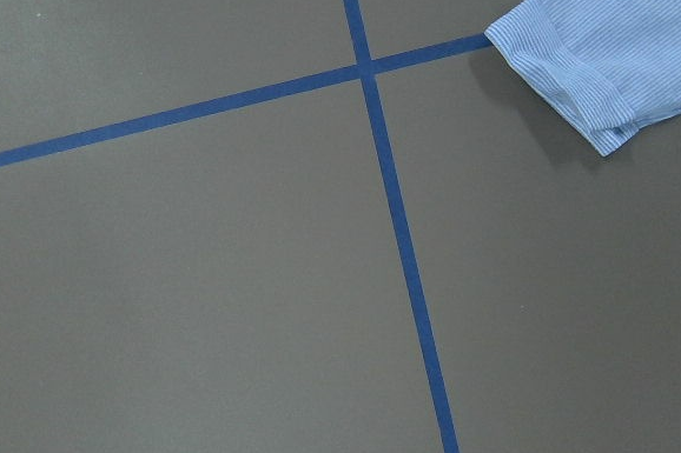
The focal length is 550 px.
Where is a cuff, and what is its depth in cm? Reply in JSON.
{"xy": [523, 35], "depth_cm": 35.8}
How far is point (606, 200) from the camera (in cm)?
36.8
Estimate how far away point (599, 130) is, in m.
0.353
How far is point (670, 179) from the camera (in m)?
0.365
